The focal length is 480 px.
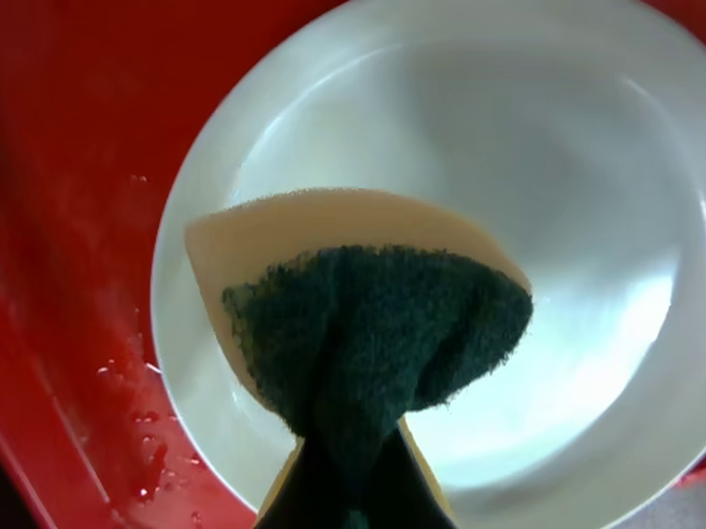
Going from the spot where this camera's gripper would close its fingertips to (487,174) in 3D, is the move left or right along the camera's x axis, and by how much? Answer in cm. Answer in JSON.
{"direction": "right", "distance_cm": 4.2}

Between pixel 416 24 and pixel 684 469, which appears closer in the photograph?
pixel 416 24

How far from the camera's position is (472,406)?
17.1 centimetres

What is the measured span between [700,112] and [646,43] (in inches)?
1.07

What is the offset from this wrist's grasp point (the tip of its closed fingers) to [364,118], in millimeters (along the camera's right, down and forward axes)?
(3, -77, 47)

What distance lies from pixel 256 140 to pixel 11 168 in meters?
0.071

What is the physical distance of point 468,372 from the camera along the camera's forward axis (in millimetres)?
89

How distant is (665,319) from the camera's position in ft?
0.539

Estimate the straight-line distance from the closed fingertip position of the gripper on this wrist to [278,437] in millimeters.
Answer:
74

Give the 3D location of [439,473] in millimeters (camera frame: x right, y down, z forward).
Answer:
(32, 79, 178)

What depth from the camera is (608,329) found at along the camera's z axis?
0.543 ft

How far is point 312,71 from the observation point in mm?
136

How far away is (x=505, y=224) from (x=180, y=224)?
0.101m

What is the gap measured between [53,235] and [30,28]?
0.058 meters

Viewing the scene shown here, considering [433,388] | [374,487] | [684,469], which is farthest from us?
[684,469]

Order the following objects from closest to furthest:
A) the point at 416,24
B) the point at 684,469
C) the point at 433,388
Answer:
the point at 433,388 → the point at 416,24 → the point at 684,469

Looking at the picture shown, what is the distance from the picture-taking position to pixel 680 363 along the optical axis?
0.541ft

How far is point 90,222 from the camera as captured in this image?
14.5 centimetres

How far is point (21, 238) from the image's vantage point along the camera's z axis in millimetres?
144

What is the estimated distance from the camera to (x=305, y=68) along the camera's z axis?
0.135 meters

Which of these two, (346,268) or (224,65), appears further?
(224,65)

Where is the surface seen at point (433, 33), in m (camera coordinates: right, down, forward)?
(0.023, -0.067, 0.136)

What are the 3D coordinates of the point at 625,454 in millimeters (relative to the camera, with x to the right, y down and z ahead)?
(99, 69, 170)

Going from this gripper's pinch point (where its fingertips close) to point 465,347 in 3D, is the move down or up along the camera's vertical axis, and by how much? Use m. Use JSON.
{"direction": "up", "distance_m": 0.019}

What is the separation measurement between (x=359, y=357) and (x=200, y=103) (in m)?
0.097

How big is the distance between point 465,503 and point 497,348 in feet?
0.381

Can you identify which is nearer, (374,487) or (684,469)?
(374,487)
